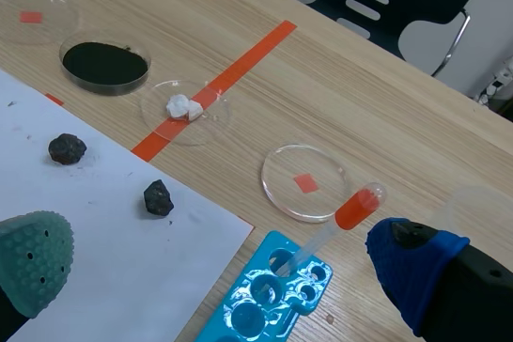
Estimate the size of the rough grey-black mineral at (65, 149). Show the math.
Physical size ~ 2.6 cm
Endpoints: (57, 161), (75, 136)
Size in pixels = sqrt((75 - 57)**2 + (161 - 136)**2) = 31 px
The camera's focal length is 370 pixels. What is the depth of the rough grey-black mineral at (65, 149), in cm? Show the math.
Distance from the camera = focal length * physical size / size in pixels = 370 * 2.6 / 31 = 31.0 cm
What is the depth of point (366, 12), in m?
1.07
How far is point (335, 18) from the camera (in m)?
1.10
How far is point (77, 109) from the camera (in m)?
0.35
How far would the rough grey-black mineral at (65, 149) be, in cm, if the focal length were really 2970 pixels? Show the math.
Distance from the camera = focal length * physical size / size in pixels = 2970 * 2.6 / 31 = 249.1 cm
